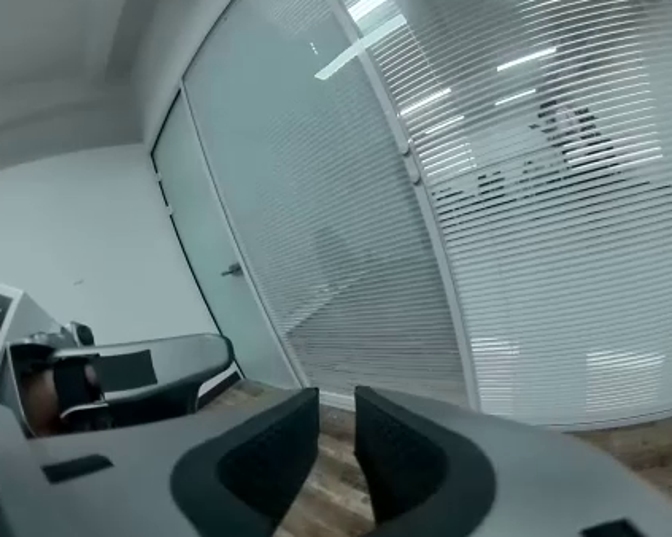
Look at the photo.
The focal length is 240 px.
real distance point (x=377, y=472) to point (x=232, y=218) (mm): 1522
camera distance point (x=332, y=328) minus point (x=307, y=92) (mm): 365
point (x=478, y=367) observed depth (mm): 840
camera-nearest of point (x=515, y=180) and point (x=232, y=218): point (x=515, y=180)
